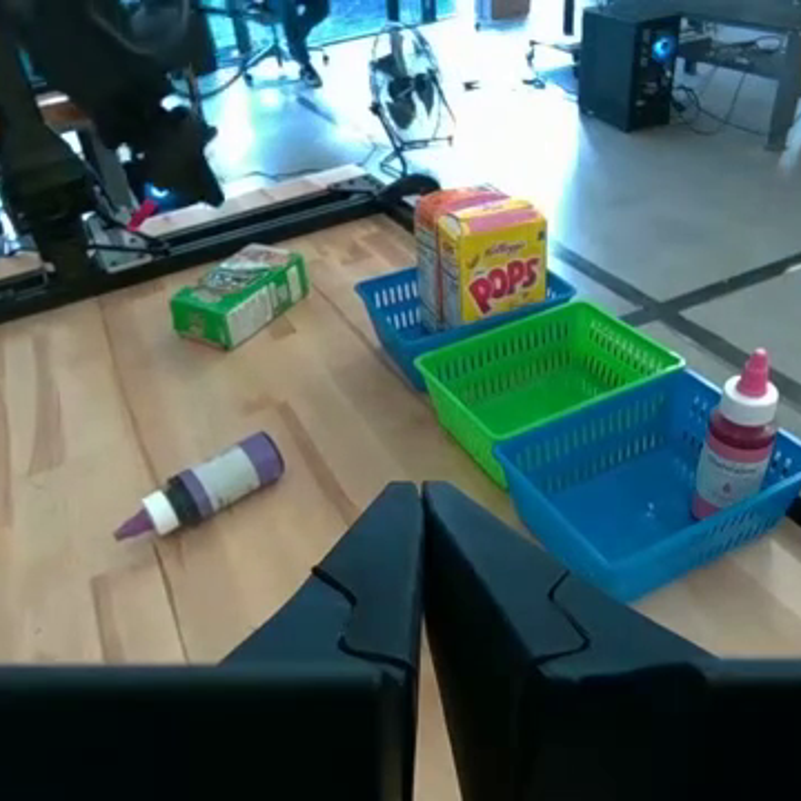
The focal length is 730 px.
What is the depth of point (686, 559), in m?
0.390
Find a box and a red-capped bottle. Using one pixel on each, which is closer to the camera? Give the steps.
Box: at (250, 288), depth ≈ 67.2 cm
Red-capped bottle: at (735, 457), depth ≈ 39.7 cm
Compare the depths: 39.7 < 67.2
Answer: red-capped bottle
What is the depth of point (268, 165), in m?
3.342
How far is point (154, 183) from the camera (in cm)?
49.3
